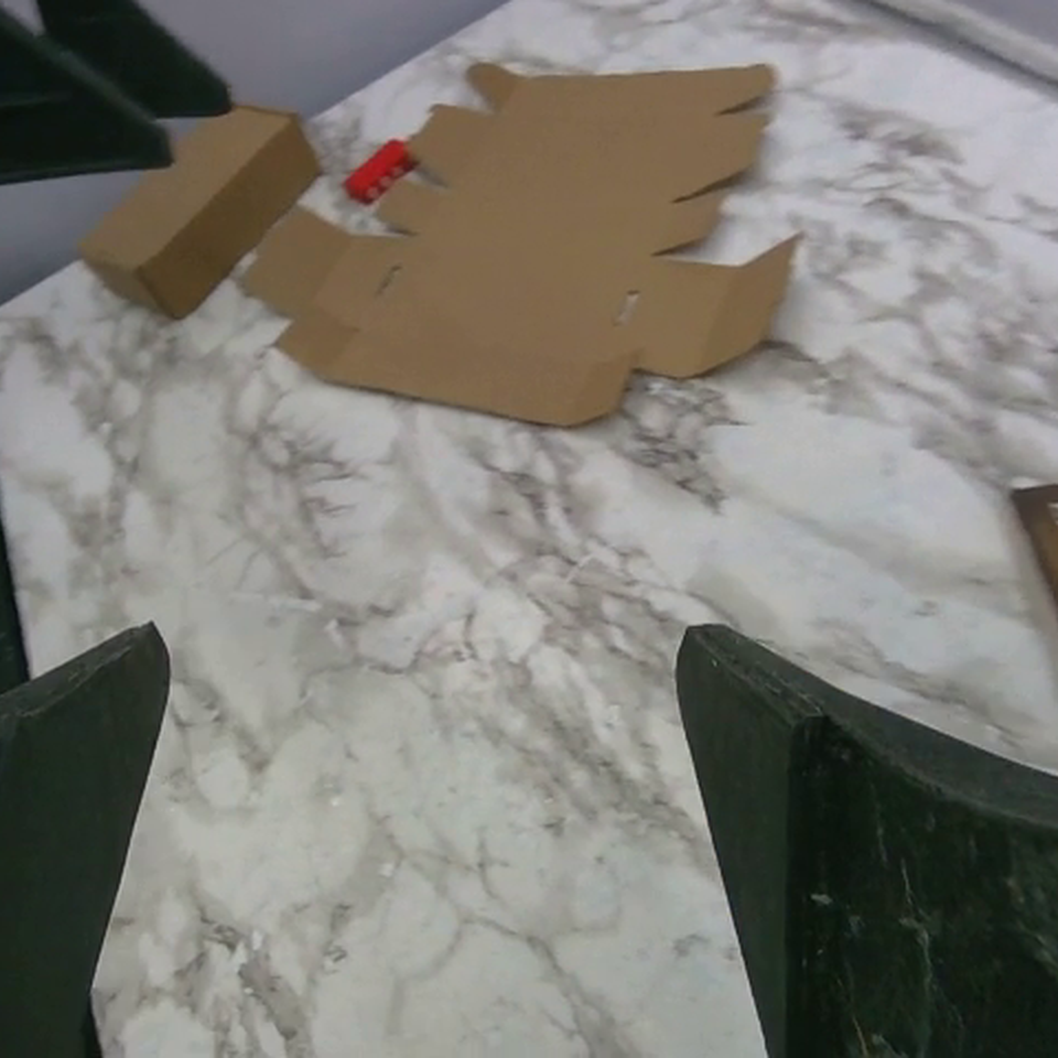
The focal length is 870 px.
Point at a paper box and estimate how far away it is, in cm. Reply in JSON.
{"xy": [195, 214], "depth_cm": 63.8}
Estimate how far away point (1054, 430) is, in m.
0.404
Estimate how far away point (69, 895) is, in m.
0.110
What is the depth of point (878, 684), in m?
0.368
